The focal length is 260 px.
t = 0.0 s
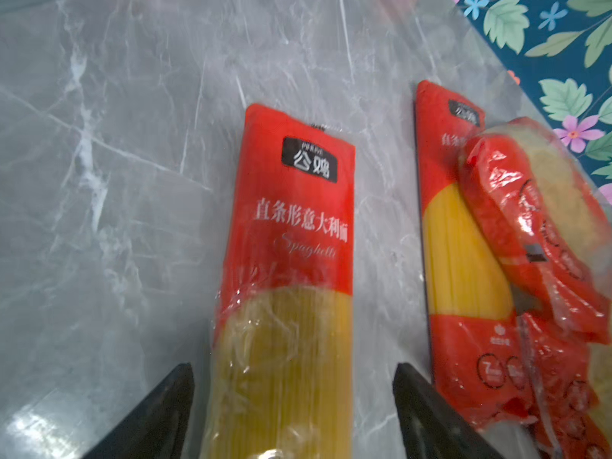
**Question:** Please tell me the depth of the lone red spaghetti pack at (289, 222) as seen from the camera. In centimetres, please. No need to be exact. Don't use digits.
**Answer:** fourteen centimetres

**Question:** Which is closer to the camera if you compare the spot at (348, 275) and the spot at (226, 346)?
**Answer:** the spot at (226, 346)

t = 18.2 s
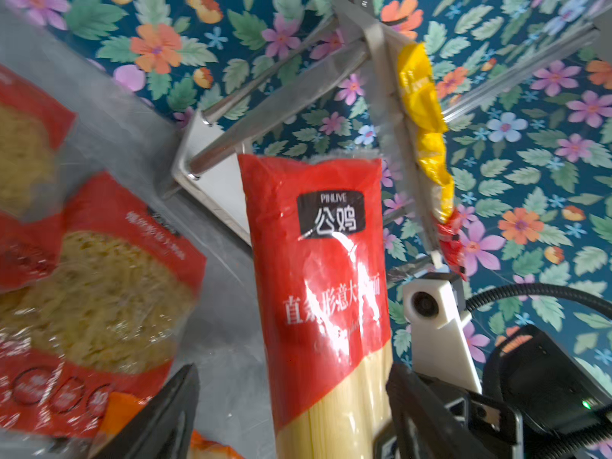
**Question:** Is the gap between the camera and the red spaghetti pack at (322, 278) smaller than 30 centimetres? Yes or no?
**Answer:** yes

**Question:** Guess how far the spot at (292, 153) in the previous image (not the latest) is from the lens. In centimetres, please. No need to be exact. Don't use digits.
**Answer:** sixteen centimetres

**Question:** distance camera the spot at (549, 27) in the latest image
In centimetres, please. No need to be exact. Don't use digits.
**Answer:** sixty-six centimetres

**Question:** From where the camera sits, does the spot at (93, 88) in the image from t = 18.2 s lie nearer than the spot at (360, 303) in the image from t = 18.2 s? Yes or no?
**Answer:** no

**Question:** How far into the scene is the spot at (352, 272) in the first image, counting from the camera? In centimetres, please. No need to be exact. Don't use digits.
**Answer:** sixteen centimetres

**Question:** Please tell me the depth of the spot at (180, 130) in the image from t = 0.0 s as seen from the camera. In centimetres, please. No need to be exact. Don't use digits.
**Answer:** sixteen centimetres

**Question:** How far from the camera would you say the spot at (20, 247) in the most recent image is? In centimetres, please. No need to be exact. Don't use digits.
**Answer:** sixteen centimetres

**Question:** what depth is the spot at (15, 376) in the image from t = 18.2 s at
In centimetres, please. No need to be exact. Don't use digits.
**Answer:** sixteen centimetres

